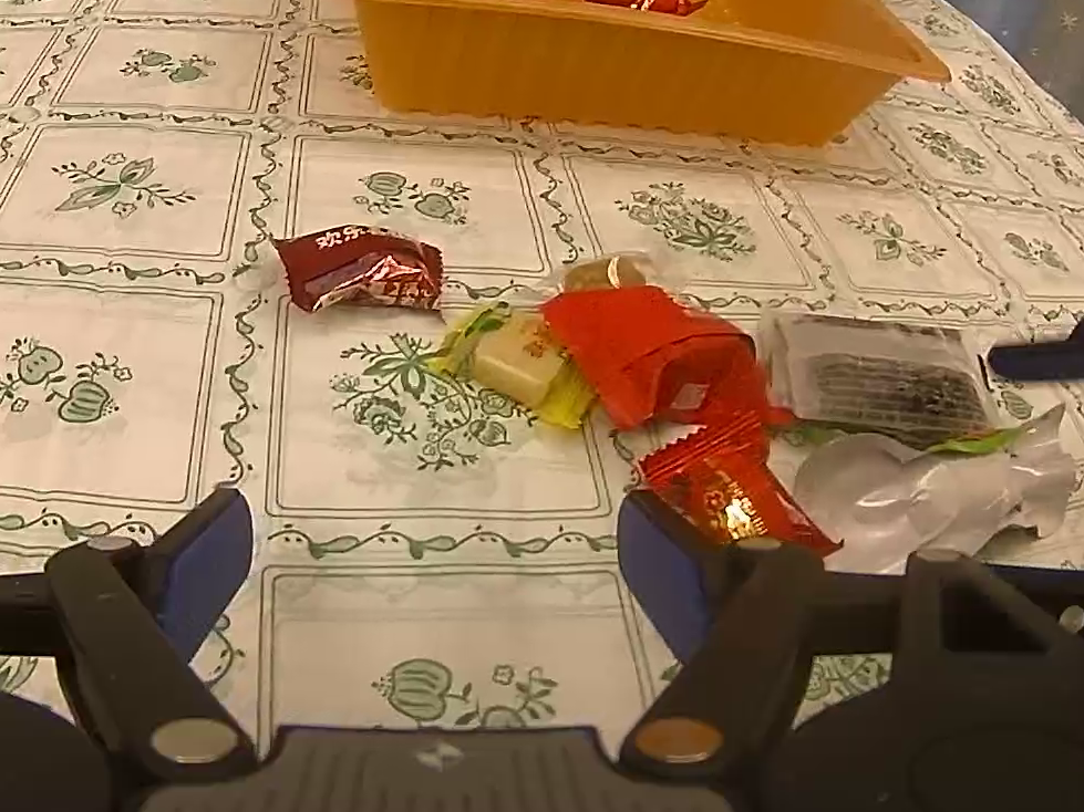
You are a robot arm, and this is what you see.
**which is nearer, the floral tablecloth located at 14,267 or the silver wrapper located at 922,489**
the silver wrapper

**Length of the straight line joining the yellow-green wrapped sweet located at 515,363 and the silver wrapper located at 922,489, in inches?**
around 4.6 inches

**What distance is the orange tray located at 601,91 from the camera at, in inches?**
around 12.5 inches

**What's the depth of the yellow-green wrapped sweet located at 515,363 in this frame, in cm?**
around 22.0 centimetres

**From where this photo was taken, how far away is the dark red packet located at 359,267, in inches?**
around 9.2 inches

